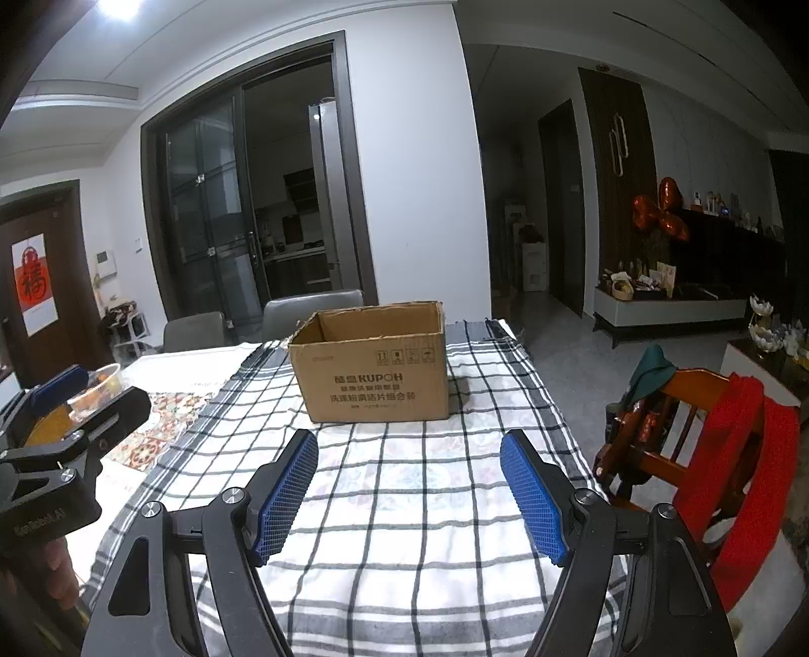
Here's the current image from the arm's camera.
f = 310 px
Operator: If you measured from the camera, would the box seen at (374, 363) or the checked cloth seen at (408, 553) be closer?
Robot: checked cloth
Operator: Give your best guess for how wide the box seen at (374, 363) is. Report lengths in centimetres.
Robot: 23.0
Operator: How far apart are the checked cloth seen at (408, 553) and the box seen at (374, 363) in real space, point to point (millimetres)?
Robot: 260
